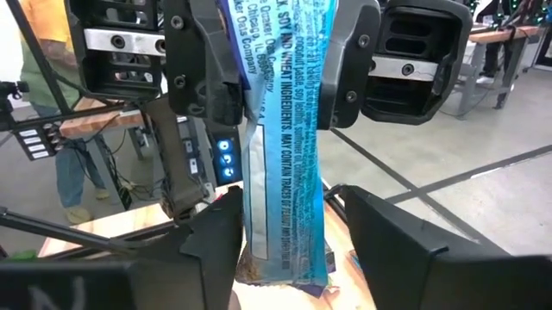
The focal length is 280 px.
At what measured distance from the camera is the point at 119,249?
24.41 inches

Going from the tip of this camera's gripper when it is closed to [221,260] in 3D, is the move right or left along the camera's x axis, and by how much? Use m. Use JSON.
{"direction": "left", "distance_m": 0.025}

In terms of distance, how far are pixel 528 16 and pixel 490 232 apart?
8.817ft

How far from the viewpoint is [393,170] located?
2.30m

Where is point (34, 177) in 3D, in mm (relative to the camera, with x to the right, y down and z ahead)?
(-2209, 233, 2557)

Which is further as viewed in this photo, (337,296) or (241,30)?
(337,296)

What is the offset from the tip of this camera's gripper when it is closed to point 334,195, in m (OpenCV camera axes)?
(0.152, 0.096, 0.647)

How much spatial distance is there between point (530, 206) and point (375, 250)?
2.43m

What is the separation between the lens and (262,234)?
0.09 meters

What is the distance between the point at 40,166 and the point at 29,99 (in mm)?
1583

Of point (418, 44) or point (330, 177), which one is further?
point (330, 177)

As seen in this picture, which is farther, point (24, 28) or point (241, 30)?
point (24, 28)

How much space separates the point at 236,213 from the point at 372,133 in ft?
9.71

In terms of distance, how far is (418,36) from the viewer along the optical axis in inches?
5.64

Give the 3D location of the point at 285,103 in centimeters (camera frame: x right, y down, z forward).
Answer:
(0.3, -1.4, 7.8)

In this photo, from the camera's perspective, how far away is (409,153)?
248.4 cm

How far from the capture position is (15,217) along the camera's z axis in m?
0.52

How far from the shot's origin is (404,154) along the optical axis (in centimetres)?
249.0

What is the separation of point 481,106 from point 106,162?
3746 millimetres

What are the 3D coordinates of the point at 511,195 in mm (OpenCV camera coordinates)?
(1651, 302, 1933)

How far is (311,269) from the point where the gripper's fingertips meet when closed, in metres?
0.03

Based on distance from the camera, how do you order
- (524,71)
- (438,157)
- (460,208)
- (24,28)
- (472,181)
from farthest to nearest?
1. (524,71)
2. (438,157)
3. (472,181)
4. (460,208)
5. (24,28)

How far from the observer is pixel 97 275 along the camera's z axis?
33 millimetres

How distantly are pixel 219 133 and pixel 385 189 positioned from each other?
1.29m

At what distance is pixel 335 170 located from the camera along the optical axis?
2346 mm

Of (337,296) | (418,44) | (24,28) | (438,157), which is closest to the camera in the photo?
(418,44)

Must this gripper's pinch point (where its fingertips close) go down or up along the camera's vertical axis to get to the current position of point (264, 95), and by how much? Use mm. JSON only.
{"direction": "up", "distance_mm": 35}
